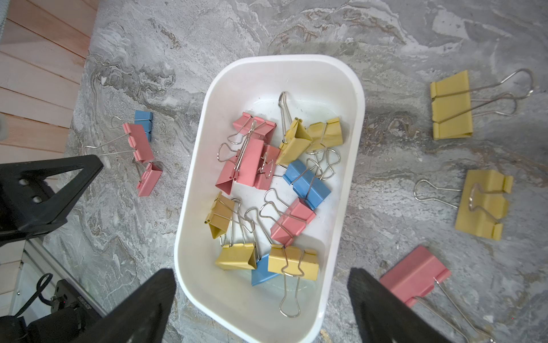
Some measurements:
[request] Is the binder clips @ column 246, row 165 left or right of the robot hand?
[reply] left
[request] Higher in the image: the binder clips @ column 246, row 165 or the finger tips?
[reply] the binder clips @ column 246, row 165
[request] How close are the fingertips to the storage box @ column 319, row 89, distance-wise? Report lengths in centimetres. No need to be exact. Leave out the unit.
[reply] 19
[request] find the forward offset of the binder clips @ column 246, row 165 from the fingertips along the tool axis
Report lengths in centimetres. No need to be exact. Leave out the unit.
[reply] 14
